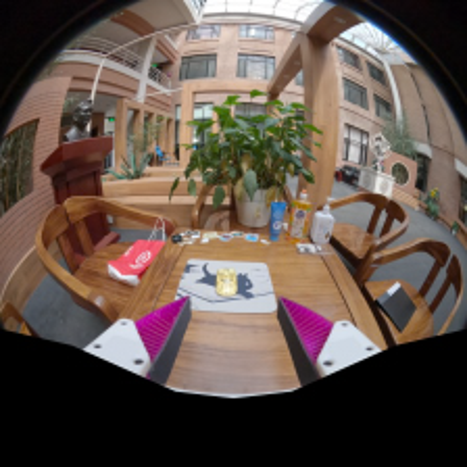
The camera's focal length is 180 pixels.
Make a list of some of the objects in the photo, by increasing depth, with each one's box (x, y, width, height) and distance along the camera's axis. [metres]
yellow object: [217, 269, 21, 27]; 0.498 m
blue tube: [269, 202, 17, 40]; 0.681 m
white pump bottle: [311, 198, 25, 46]; 0.687 m
yellow object: [286, 190, 25, 54]; 0.693 m
red paper bag: [108, 240, 57, 46]; 0.746 m
wooden chair: [329, 192, 80, 79]; 1.056 m
potted green plant: [183, 96, 140, 131]; 1.088 m
wooden chair: [192, 186, 100, 45]; 1.343 m

